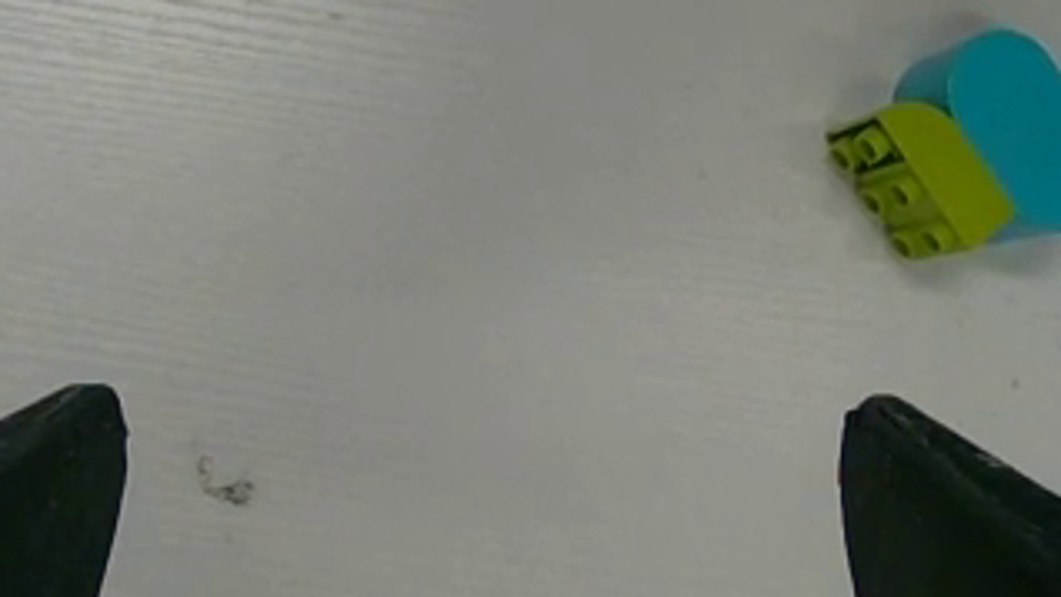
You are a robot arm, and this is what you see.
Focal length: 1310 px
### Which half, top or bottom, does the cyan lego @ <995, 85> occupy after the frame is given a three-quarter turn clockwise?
top

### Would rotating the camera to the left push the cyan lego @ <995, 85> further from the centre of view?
yes

